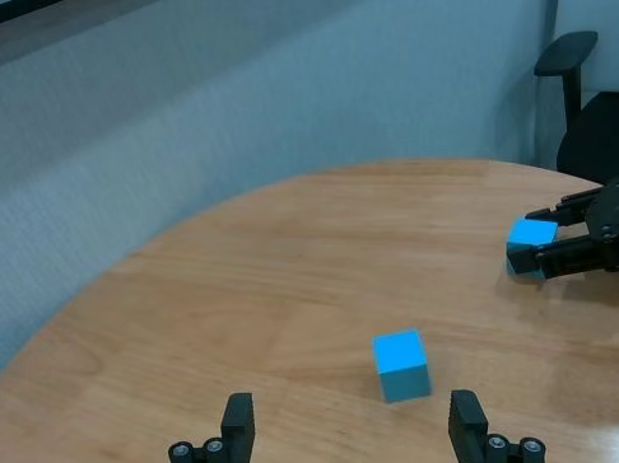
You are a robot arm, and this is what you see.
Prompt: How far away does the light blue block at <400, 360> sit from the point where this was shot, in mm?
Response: 303 millimeters

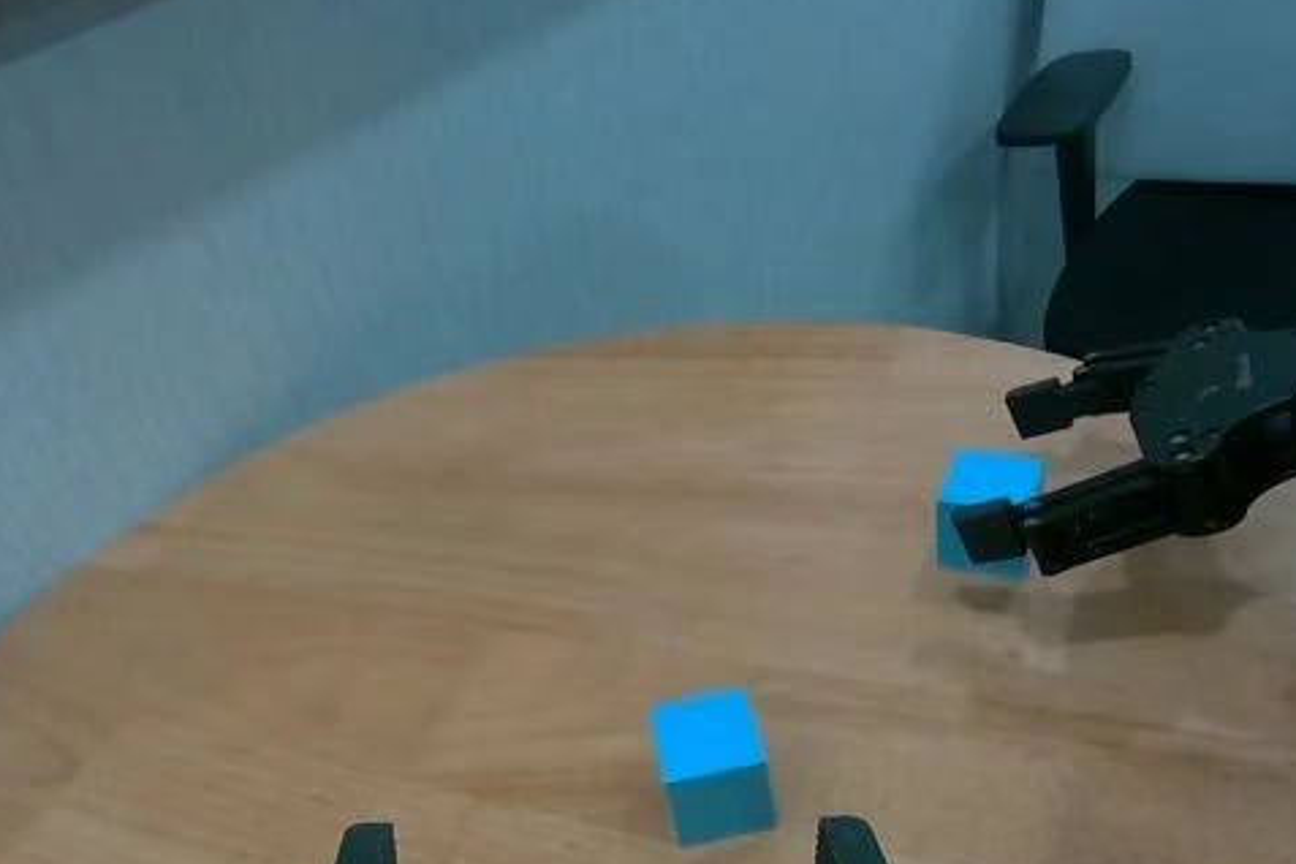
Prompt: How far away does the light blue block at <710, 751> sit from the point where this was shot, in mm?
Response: 304 millimeters

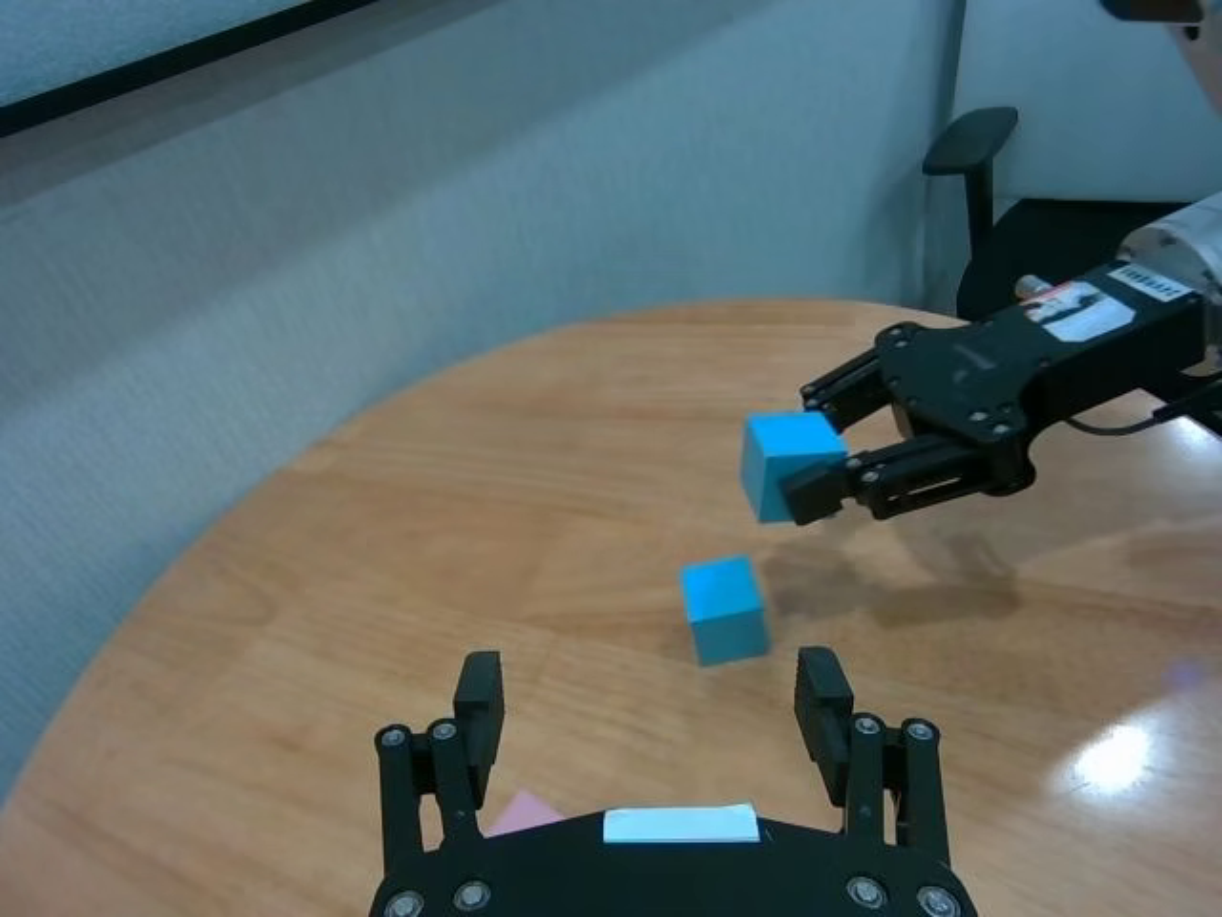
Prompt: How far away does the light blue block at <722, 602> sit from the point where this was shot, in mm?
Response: 303 millimeters

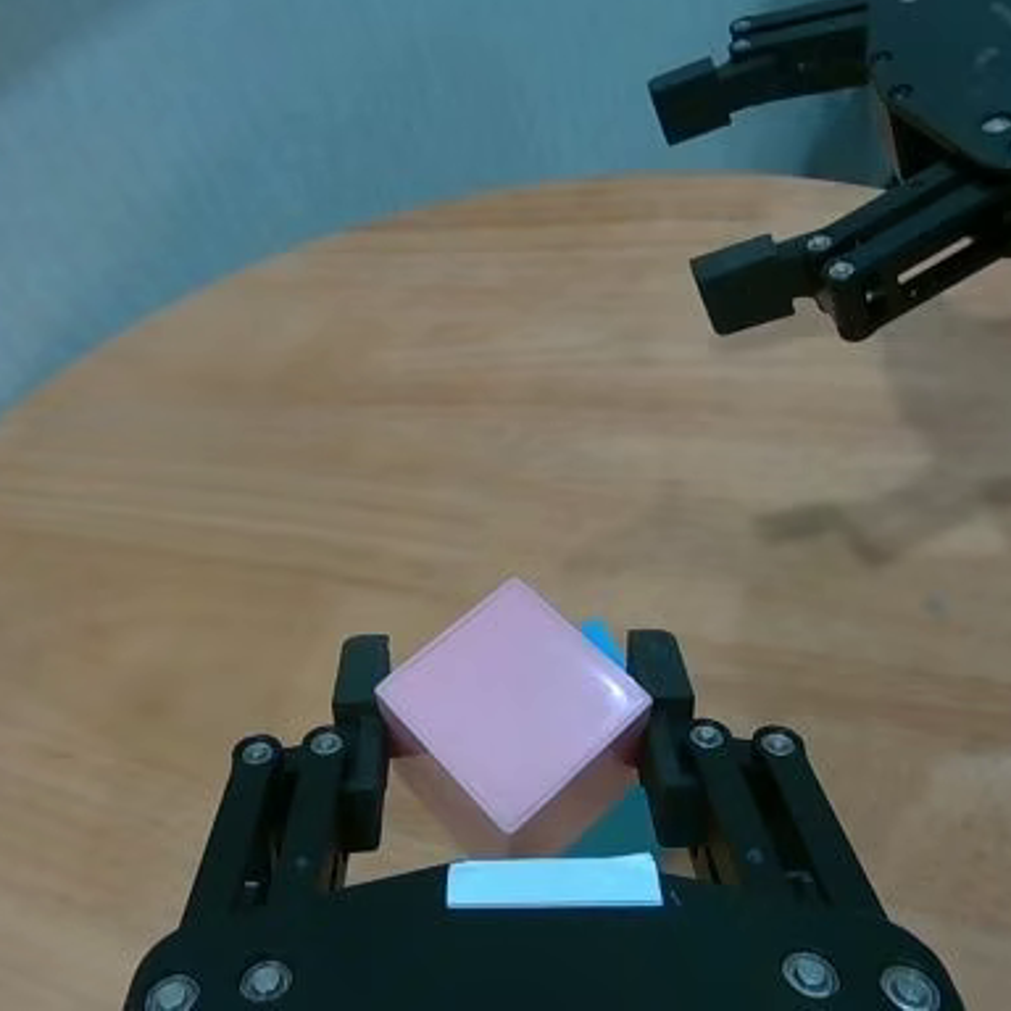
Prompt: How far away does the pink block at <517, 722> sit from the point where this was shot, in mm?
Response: 151 millimeters

